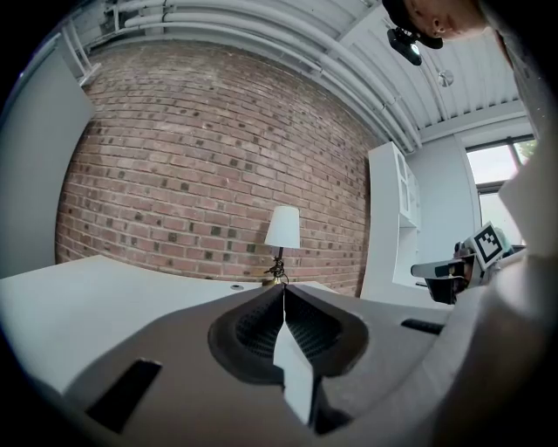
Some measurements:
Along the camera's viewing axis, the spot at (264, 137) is 67.8 cm out.
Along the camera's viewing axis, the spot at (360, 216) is 102.5 cm out.
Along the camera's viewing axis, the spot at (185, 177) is 50.8 cm out.
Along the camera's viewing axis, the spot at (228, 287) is 49.9 cm out.
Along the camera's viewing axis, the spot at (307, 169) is 79.5 cm out.
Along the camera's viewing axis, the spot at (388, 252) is 80.2 cm out.
